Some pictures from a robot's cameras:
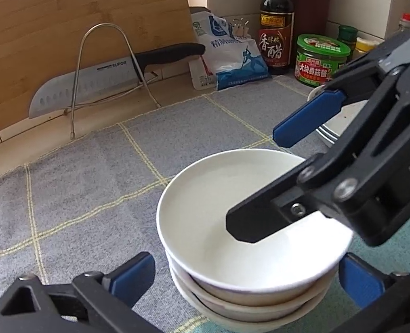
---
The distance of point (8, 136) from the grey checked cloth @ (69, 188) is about 22.8 cm.
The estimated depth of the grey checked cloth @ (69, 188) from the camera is 32.9 cm.
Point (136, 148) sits 38.4 cm from the camera.
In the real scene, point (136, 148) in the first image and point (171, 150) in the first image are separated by 4.7 cm, point to point.
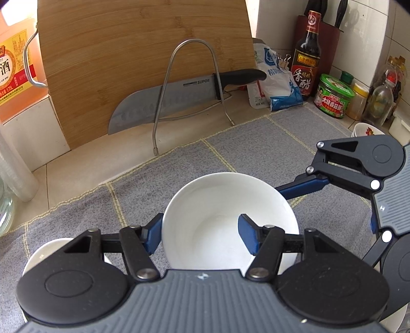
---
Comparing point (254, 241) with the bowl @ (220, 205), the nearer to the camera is point (254, 241).
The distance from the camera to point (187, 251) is 14.4 cm.
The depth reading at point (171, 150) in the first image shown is 37.6 cm.
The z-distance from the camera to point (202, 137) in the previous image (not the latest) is 39.5 cm.
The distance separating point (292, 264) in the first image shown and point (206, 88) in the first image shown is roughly 40.9 cm.
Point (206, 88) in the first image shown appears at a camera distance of 52.2 cm.
